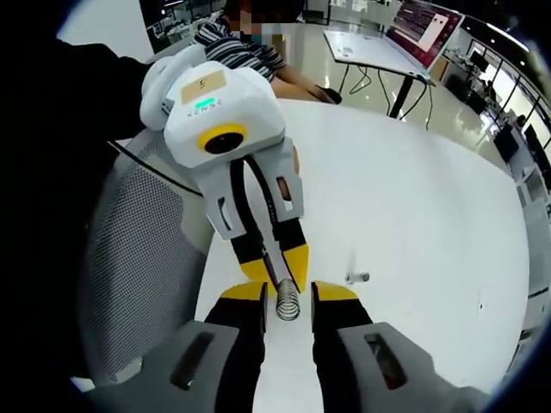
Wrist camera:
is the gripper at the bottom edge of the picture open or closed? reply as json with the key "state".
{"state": "open"}
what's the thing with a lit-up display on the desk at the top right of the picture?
it's a computer screen.
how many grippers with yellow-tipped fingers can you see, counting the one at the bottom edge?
there are two of them.
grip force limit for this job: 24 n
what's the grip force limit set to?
24 n
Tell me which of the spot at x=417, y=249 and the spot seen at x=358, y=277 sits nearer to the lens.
the spot seen at x=358, y=277
